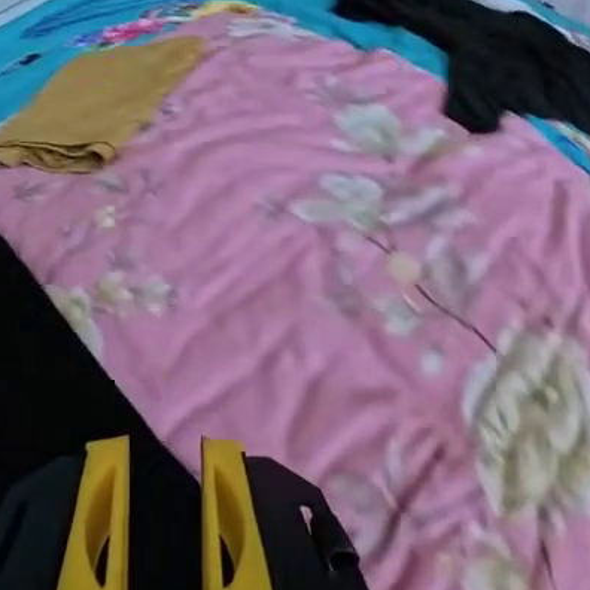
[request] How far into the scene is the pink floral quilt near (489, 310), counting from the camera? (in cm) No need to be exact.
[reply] 40
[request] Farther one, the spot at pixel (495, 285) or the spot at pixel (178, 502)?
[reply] spot at pixel (495, 285)
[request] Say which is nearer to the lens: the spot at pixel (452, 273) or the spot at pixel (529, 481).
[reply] spot at pixel (529, 481)
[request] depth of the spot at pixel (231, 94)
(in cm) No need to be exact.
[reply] 56
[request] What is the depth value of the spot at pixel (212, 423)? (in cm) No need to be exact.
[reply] 30
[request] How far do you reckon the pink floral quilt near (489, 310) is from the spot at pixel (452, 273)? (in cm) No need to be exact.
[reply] 5
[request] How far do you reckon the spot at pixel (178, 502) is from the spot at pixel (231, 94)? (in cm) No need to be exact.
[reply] 52
